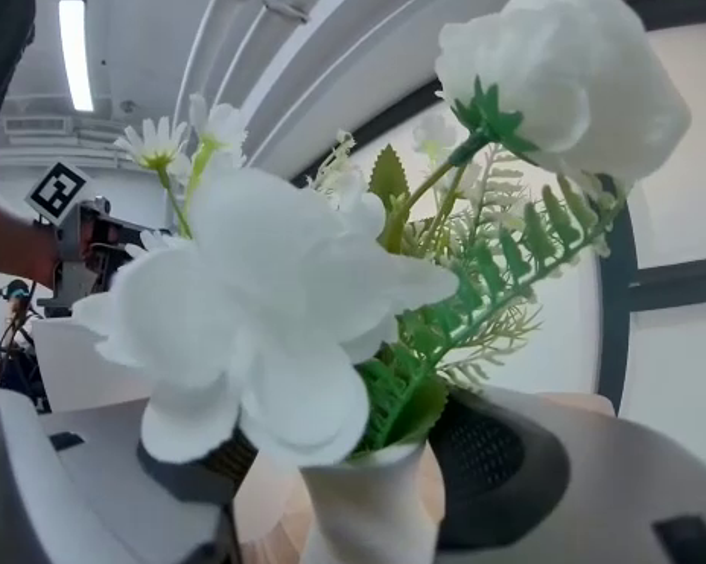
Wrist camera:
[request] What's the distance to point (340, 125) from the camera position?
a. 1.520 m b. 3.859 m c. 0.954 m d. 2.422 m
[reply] c.
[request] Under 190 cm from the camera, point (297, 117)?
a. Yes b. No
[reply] a.
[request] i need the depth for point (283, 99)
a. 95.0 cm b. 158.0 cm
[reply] a.
